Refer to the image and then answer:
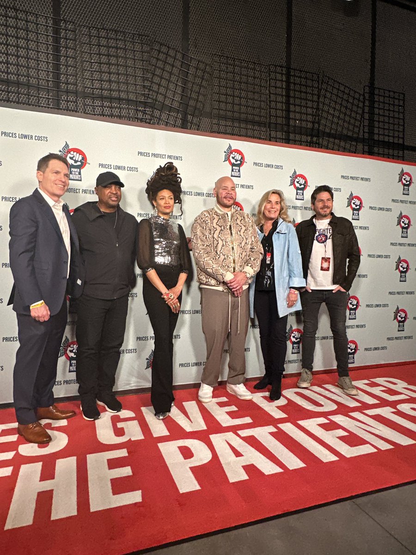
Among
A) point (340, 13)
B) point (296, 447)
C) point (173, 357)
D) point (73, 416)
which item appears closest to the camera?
point (296, 447)

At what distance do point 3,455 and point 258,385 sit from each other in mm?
1967

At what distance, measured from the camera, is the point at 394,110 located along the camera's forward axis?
4.81 meters

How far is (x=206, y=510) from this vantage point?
160cm

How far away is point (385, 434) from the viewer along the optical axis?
237cm

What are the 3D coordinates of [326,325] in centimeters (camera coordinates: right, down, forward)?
(123, 50, 372)

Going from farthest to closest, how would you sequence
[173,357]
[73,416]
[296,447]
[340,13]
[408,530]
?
[340,13] > [173,357] > [73,416] > [296,447] > [408,530]

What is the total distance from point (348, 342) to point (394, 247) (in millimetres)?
1234

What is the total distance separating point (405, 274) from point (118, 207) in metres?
3.25

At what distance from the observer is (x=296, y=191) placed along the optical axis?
3.53m

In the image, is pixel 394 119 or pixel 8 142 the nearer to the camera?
pixel 8 142

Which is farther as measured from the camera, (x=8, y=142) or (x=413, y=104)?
(x=413, y=104)

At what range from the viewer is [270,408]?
2732 mm

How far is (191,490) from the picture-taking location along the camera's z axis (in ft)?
5.70

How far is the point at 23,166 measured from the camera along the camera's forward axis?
8.76 feet

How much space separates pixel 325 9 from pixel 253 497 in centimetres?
549

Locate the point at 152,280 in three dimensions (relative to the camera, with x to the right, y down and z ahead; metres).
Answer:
(-0.39, 0.02, 2.53)

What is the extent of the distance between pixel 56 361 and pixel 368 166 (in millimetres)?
3534

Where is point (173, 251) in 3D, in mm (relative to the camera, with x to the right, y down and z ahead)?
(-256, -194, 2658)

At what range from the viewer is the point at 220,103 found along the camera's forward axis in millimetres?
3852

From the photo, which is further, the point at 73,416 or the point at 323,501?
the point at 73,416

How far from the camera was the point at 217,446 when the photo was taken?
2.15 m

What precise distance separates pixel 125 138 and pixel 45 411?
2.16 metres
